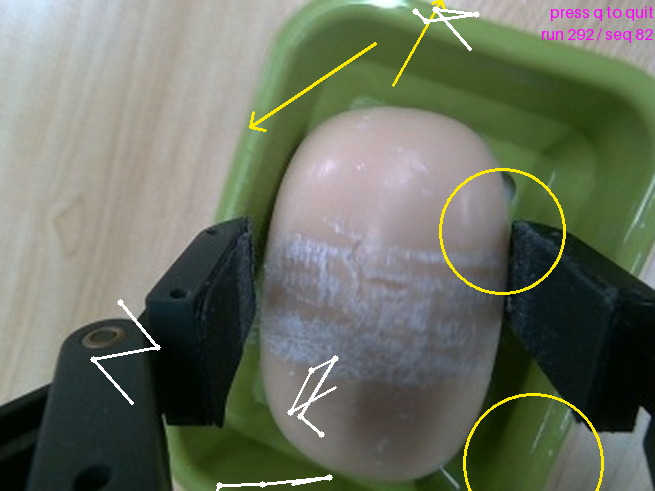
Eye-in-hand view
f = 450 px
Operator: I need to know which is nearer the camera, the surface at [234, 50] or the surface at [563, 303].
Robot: The surface at [563, 303]
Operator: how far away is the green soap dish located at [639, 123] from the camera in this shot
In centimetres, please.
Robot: Around 9.1 centimetres
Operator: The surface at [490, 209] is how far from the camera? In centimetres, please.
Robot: Around 8.4 centimetres
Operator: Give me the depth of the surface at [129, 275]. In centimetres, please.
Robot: Around 14.8 centimetres
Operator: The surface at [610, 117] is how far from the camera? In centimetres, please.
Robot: Around 9.5 centimetres
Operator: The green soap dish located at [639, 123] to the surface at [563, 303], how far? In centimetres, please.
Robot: Around 4.6 centimetres
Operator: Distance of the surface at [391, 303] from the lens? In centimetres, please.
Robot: Around 8.2 centimetres
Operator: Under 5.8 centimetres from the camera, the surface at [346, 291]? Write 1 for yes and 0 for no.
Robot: 0
